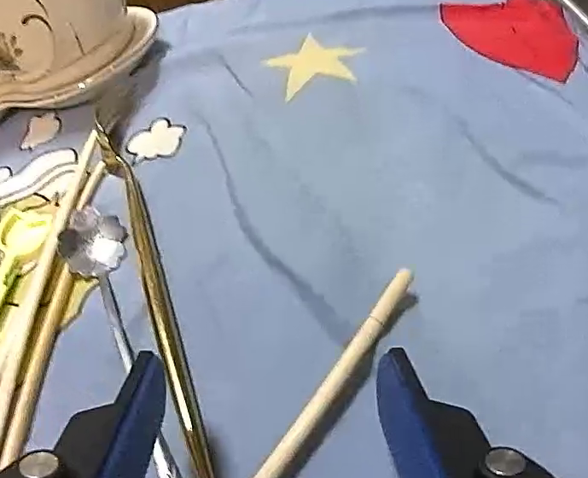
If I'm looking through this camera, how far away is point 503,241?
156 millimeters
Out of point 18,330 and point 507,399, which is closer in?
point 507,399
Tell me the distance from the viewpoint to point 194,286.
174 millimeters
